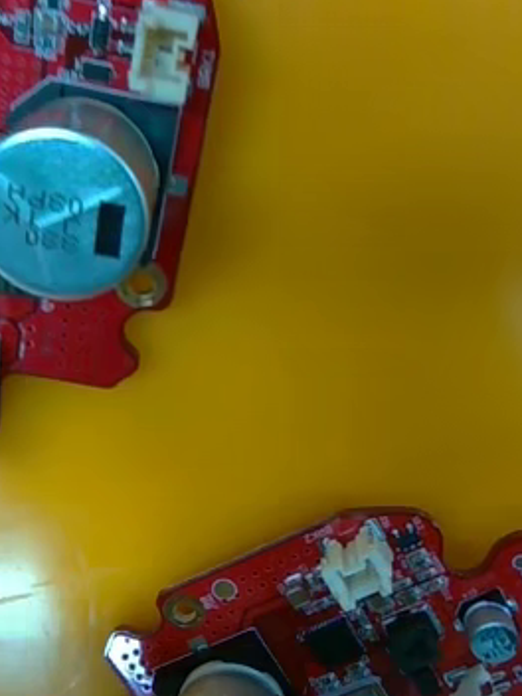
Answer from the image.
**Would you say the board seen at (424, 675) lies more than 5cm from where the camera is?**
yes

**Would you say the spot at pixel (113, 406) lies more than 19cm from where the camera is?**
no

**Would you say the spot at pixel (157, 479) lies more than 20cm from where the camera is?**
no

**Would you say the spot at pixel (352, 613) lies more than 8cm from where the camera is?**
yes

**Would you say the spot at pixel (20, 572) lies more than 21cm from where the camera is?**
no

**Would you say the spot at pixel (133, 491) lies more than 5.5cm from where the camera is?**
yes

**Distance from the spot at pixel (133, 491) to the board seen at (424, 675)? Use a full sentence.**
In the real scene, the board seen at (424, 675) and the spot at pixel (133, 491) are separated by 4.8cm, point to point.

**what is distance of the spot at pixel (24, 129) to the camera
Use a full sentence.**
Looking through the camera, the spot at pixel (24, 129) is about 6.5cm away.

